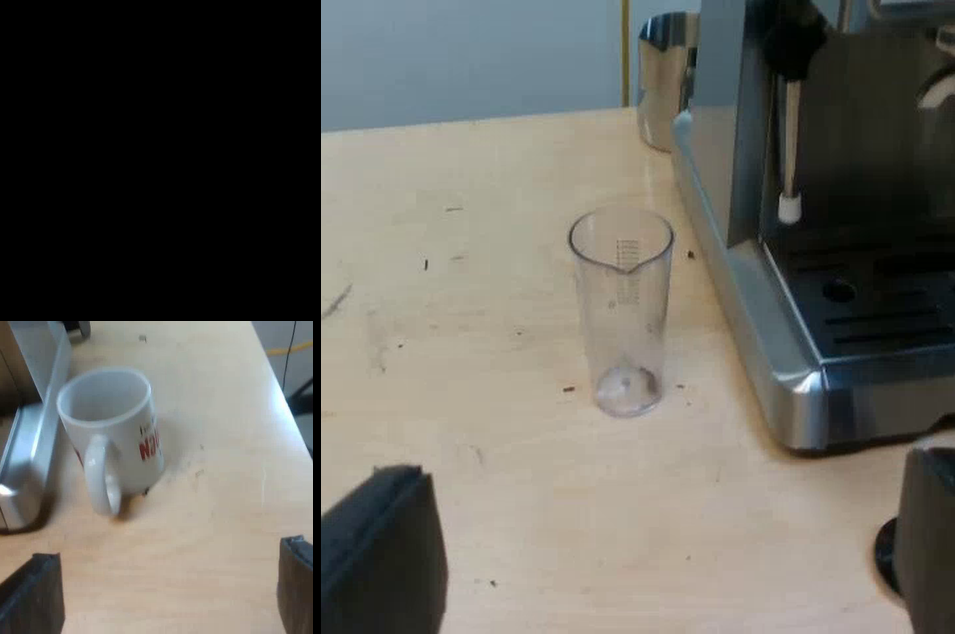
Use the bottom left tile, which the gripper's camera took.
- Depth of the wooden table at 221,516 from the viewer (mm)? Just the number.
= 362
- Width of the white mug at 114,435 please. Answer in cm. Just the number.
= 7.6
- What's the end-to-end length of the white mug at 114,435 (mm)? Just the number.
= 124
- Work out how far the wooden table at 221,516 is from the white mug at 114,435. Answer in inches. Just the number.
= 4.8
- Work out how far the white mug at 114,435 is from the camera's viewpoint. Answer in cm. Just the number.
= 32.7
